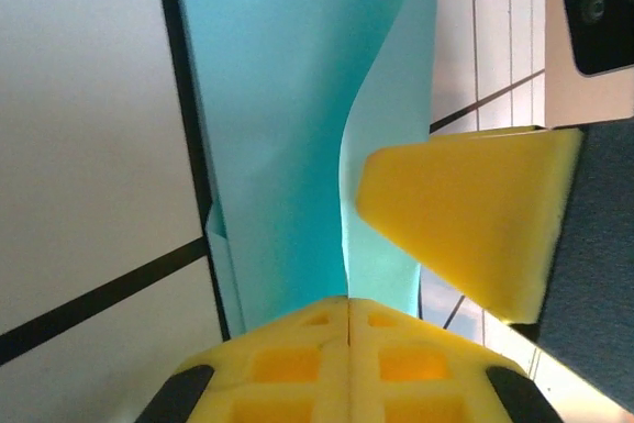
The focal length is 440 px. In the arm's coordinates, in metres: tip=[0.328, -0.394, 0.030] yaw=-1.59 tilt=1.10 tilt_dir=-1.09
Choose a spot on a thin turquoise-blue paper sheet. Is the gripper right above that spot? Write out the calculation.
Thin turquoise-blue paper sheet: pixel (275, 117)
Going straight down, the gripper lands at: (345, 320)
Error right in the image: about -0.001 m
Error up in the image: about 0.045 m
Image right, in the arm's axes = (cos(yaw), sin(yaw)) = (cos(-1.59), sin(-1.59)) = (-0.019, -1.000)
Image up, in the arm's axes = (-sin(yaw), cos(yaw)) = (1.000, -0.019)
Move = error right * image right + error up * image up = -0.001 * (-0.019, -1.000) + 0.045 * (1.000, -0.019) = (0.045, 0.000) m
Target = tip + move = (0.328, -0.394) + (0.045, 0.000) = (0.373, -0.394) m
Distance to move = sqrt(0.045^2 + 0.000^2) = 0.045 m
Lined up (within 0.02 m)? 0.045 >= 0.02, so no
